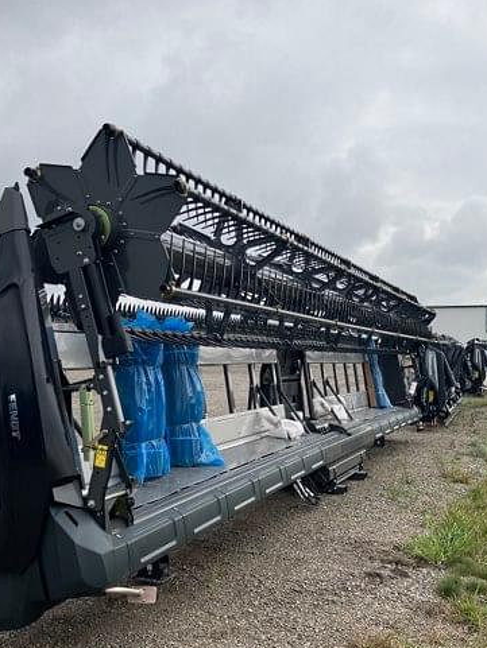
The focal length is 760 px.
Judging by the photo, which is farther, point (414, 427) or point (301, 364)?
point (414, 427)

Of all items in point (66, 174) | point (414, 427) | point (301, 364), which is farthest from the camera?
point (414, 427)

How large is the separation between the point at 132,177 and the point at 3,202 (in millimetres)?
716

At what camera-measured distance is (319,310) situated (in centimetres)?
909

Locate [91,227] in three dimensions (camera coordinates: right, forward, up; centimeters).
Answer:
(-81, 403, 51)

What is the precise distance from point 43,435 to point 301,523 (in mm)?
3997

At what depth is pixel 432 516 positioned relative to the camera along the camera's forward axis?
7.54 meters

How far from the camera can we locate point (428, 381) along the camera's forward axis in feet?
50.1

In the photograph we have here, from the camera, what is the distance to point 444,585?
5.15m

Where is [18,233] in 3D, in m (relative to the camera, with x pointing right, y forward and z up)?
(-1.16, 3.90, 0.46)

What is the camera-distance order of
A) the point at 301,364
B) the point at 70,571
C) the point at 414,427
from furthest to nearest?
the point at 414,427 > the point at 301,364 > the point at 70,571

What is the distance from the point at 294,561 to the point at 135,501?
1.90 metres

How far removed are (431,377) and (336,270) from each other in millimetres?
7242

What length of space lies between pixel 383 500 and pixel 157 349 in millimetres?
3896

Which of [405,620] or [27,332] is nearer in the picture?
[27,332]

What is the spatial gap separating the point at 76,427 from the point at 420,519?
429 centimetres

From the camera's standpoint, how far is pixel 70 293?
408 cm

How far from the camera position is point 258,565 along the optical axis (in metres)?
5.66

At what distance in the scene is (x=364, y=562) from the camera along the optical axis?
5.86m

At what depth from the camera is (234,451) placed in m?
6.84

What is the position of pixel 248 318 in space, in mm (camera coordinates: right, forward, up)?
(51, 7285, 49)

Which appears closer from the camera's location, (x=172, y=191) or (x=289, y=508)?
(x=172, y=191)

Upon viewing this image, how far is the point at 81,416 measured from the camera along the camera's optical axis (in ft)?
13.8
